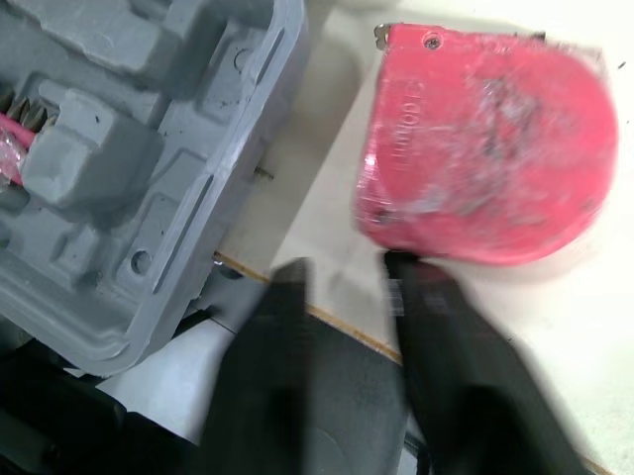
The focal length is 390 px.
### Does the tape measure near column 485, row 148 or the spot at pixel column 126, row 81 sit farther from the camera?
The spot at pixel column 126, row 81.

### Which lies at the greater depth: the spot at pixel column 325, row 135 or the spot at pixel column 468, row 243?
The spot at pixel column 325, row 135.

### Let me know whether the spot at pixel column 262, row 125 is farther from the camera than 5.3 centimetres. Write 1 for yes and 0 for no.
1

### If I'm looking through this camera, how far away is the spot at pixel column 99, row 311?
11.3 centimetres.

